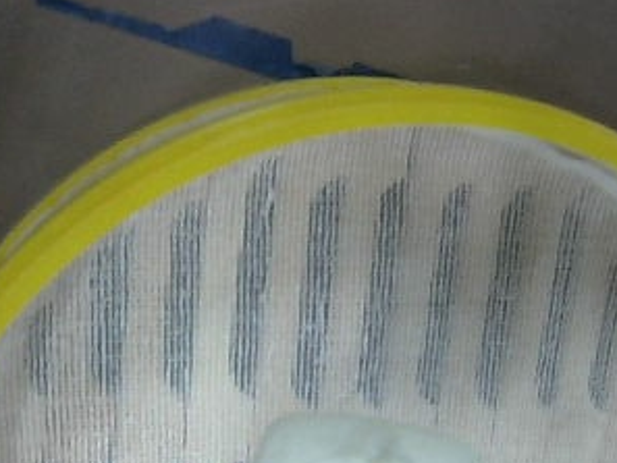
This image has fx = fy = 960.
1. What is the distance between the camera and the surface at 426,407? Use a full sentence.
The distance between the lens and the surface at 426,407 is 24cm.
2. distance from camera to the surface at 223,387? Use a full sentence.
The z-distance from the camera to the surface at 223,387 is 23cm.
3. If I'm looking through this camera, how far away is the surface at 478,125? Use a full sentence.
Along the camera's viewing axis, the surface at 478,125 is 20cm out.
4. What's the camera depth reading for the surface at 518,252? Use a full sentence.
In camera coordinates, the surface at 518,252 has a depth of 23cm.
5. What is the Euclidean distance between the surface at 478,125 and the surface at 518,252? Use a full sentence.
A string stretched from the surface at 478,125 to the surface at 518,252 would measure 5cm.
6. what is distance between the surface at 223,387 and the surface at 401,358
Use a full sentence.
Measured point to point, the surface at 223,387 and the surface at 401,358 are 4cm apart.
